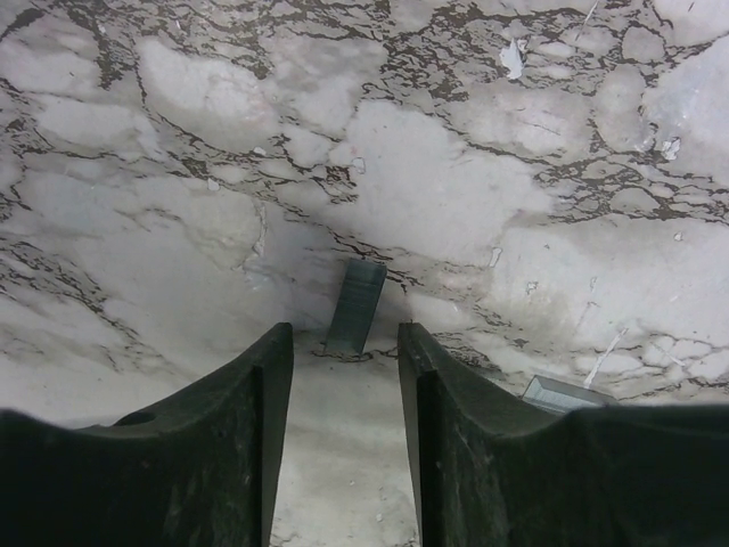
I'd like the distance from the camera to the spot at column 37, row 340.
Approx. 15.2 centimeters.
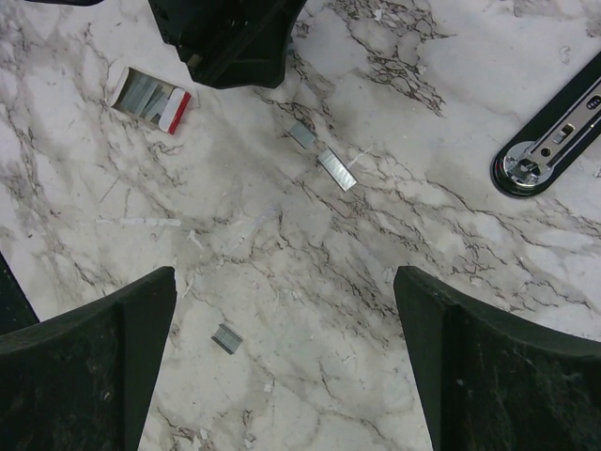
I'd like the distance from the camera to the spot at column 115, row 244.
Approx. 32.6 centimeters.
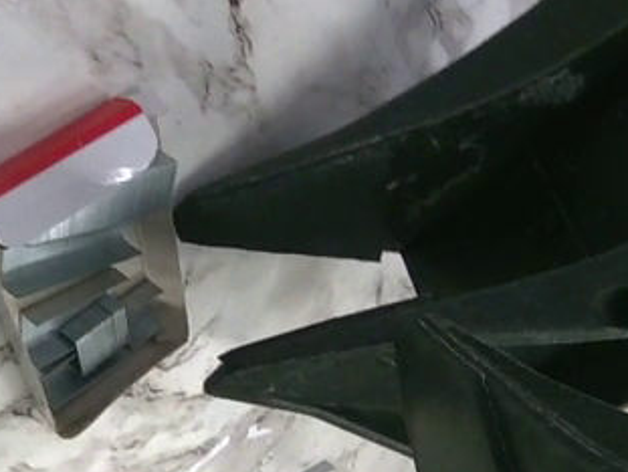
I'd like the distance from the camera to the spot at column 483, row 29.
Approx. 28.7 centimeters.
